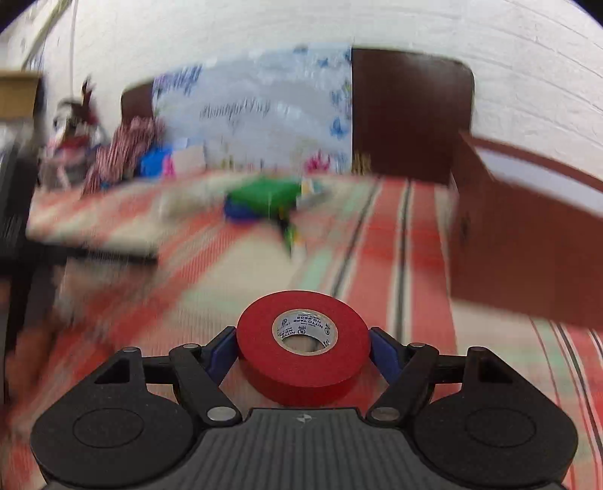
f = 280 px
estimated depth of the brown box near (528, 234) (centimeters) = 14.4
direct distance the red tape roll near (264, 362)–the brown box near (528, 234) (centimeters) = 18.1
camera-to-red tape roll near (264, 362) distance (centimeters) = 10.9
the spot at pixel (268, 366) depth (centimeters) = 10.7
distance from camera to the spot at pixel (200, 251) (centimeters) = 27.0
